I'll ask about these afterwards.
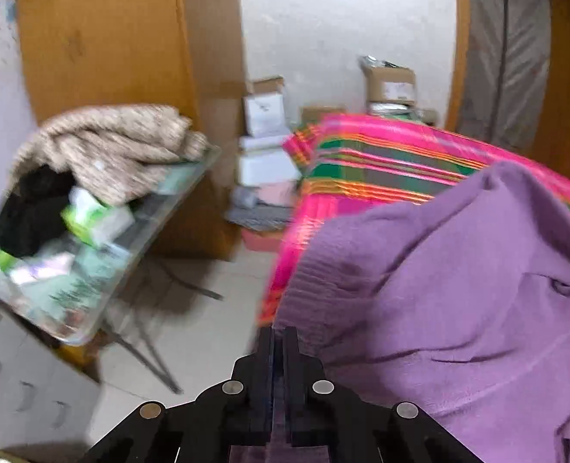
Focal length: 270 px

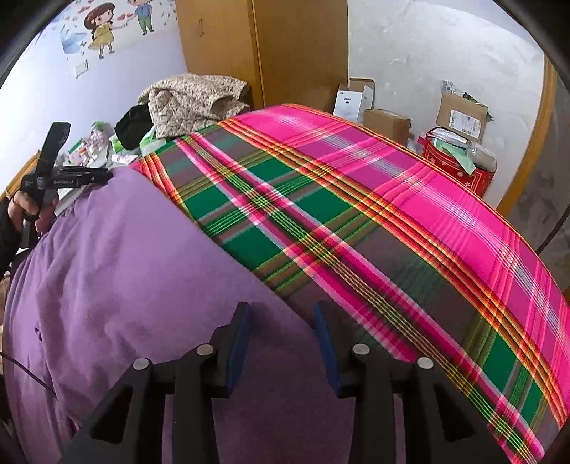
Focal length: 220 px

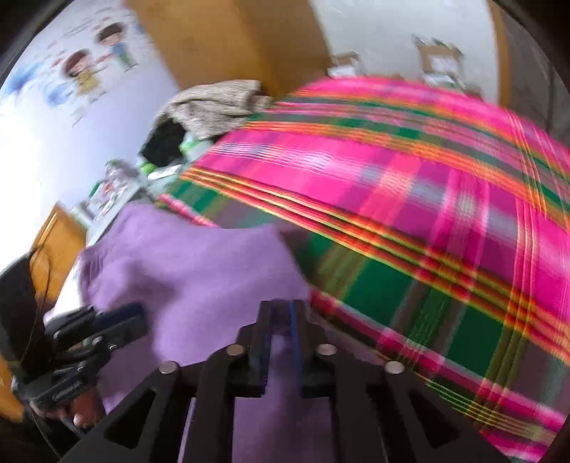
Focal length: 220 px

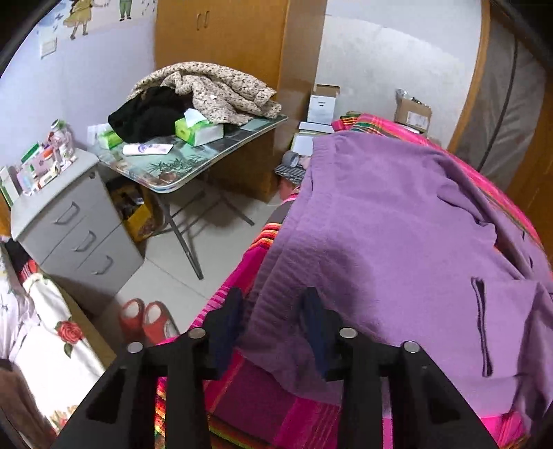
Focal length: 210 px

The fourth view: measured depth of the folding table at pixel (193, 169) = 43.6 centimeters
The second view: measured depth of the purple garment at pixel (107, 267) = 15.0 centimeters
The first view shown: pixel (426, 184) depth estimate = 26.7 centimeters
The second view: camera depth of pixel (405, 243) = 15.2 centimeters
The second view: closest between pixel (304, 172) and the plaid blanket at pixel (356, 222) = the plaid blanket at pixel (356, 222)
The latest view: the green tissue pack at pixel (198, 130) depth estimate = 48.3 centimeters
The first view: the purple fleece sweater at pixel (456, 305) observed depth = 12.2 centimeters
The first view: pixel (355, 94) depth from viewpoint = 108.7 centimeters
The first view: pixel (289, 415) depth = 6.1 centimeters
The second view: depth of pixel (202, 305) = 12.7 centimeters
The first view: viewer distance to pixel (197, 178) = 57.3 centimeters
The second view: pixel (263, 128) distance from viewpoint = 28.9 centimeters
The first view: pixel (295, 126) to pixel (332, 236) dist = 108.6 centimeters
